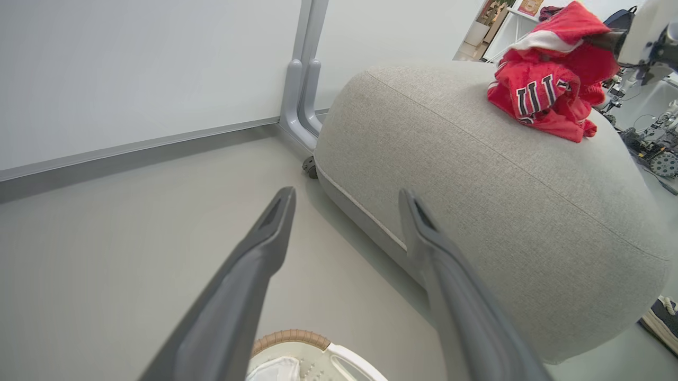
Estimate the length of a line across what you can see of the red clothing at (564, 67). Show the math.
Actual size ≈ 13.6 cm
Endpoints: (509, 48), (601, 81)
Apparent size = √((601 − 509)² + (81 − 48)²) = 98 px
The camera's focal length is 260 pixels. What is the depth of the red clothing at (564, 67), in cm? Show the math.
Depth = focal length × actual size ÷ apparent size = 260 × 13.6 ÷ 98 = 36.1 cm
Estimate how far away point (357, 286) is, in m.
0.521
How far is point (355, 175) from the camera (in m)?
0.492
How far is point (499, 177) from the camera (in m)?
0.347
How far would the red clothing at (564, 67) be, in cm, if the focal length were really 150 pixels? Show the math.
Depth = focal length × actual size ÷ apparent size = 150 × 13.6 ÷ 98 = 20.8 cm
